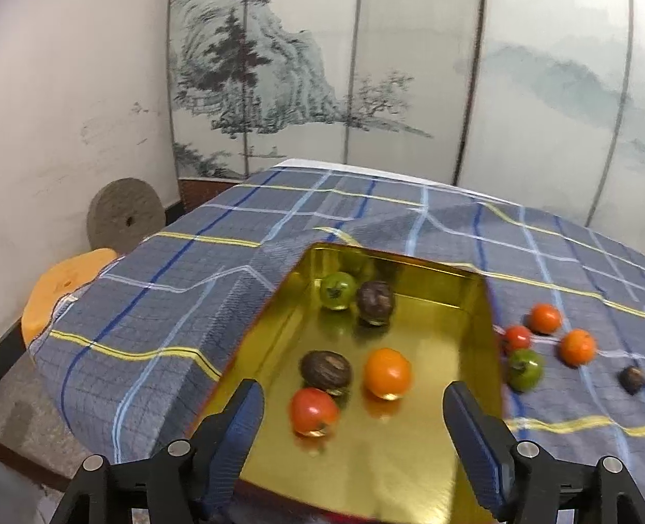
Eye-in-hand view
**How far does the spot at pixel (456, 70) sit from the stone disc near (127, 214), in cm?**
152.1cm

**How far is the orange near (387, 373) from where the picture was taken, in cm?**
20.8cm

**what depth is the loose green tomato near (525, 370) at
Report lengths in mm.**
205mm

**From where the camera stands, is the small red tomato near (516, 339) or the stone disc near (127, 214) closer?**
the small red tomato

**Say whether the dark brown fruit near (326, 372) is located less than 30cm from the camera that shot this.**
yes

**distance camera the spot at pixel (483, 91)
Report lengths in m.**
0.765m

